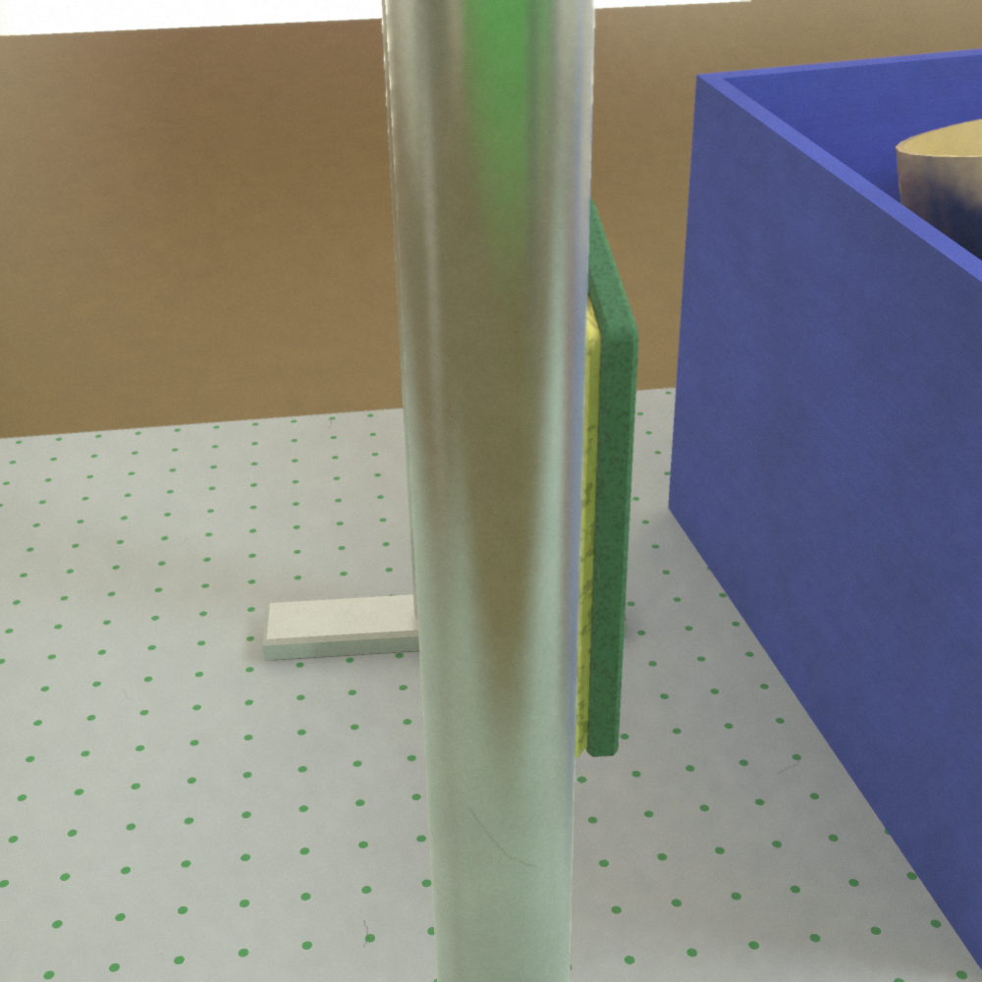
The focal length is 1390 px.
Q: closest to cam between the spot at (215,211) and the spot at (392,531)?
A: The spot at (392,531)
Q: What distance is the spot at (902,769) from the camera at? Measure in cm.
A: 50.1cm
Q: Checking: how far is the spot at (749,553) from my camera right now? Measure in cm.
A: 61.1cm
